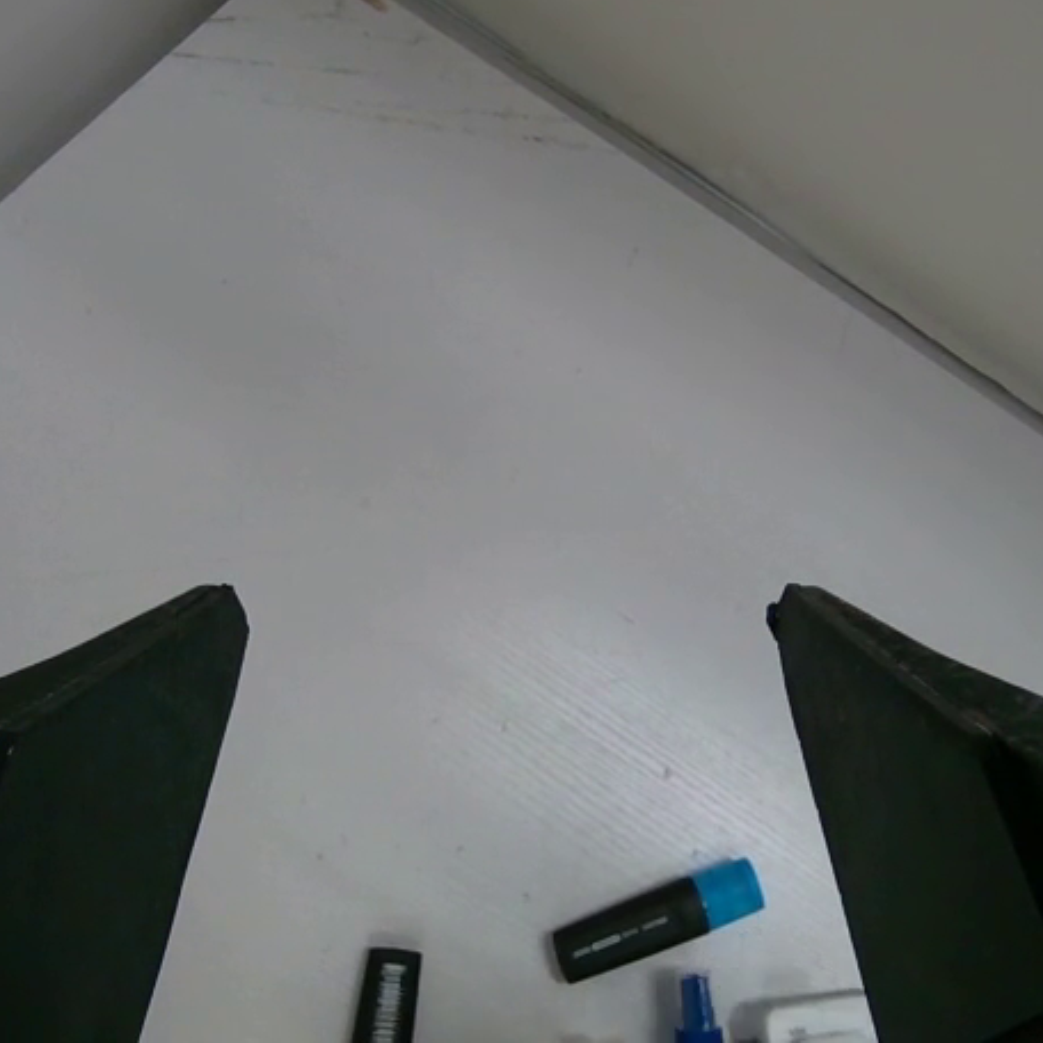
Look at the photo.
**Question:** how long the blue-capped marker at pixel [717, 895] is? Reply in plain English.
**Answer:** around 10.5cm

